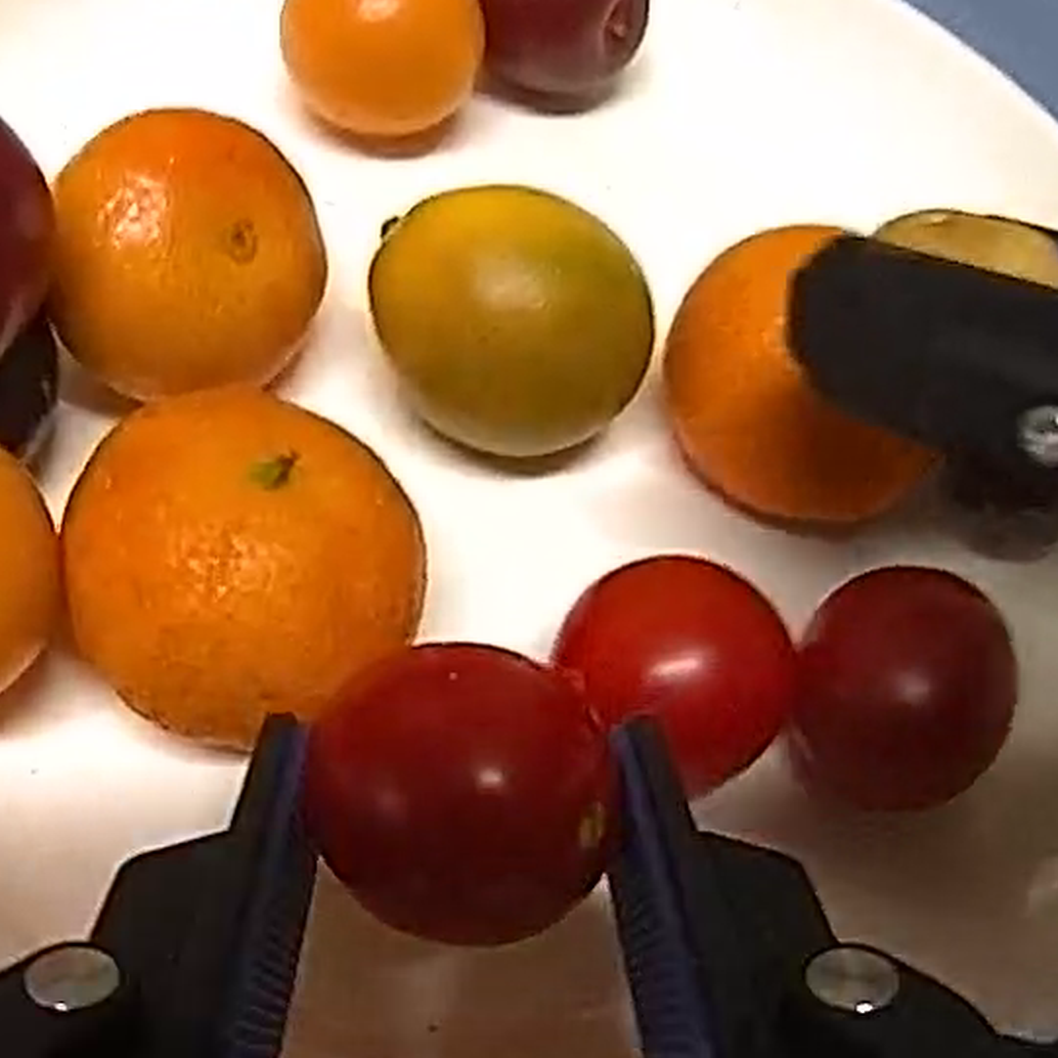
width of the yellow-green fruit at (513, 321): 3.7 cm
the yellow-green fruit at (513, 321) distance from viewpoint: 16.1 cm
